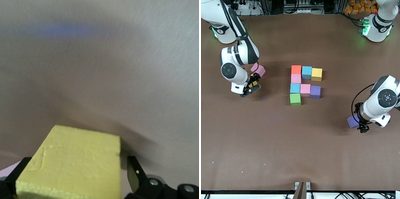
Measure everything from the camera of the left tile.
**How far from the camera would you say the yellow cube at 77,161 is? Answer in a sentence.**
The estimated depth of the yellow cube at 77,161 from the camera is 10.3 centimeters.

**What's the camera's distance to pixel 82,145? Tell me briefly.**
The photo places pixel 82,145 at a depth of 11.7 centimeters.

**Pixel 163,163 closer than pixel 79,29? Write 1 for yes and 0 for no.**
0

